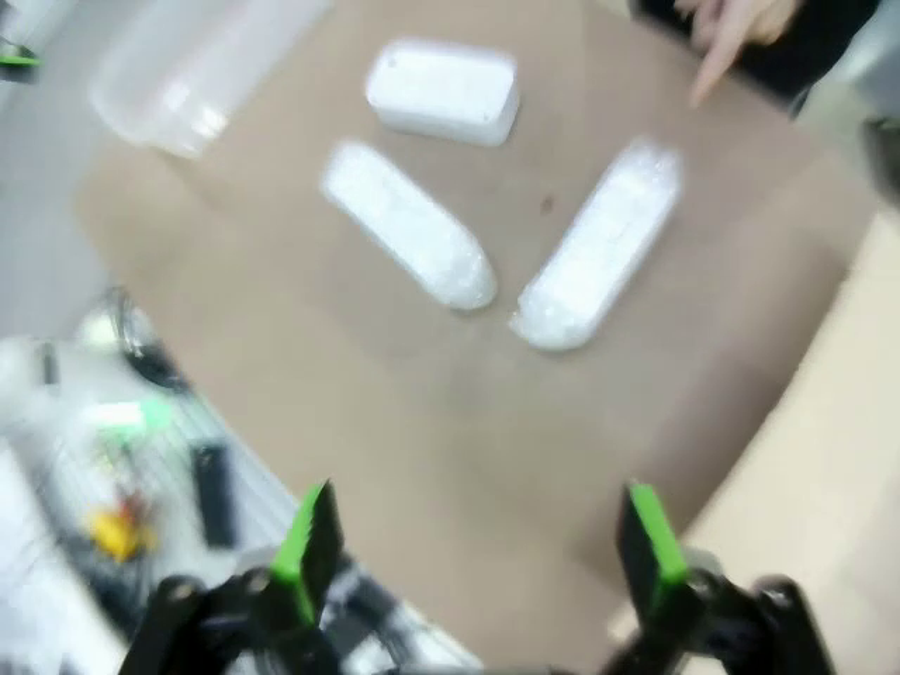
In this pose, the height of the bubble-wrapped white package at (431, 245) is 8.0 centimetres.
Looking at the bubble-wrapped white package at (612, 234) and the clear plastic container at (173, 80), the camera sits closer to the bubble-wrapped white package.
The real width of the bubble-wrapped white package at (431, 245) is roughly 5.4 centimetres.
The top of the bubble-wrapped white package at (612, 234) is 8.1 centimetres above the table.
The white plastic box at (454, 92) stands 4.7 centimetres high.
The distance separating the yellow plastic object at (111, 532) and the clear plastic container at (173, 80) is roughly 65.6 centimetres.
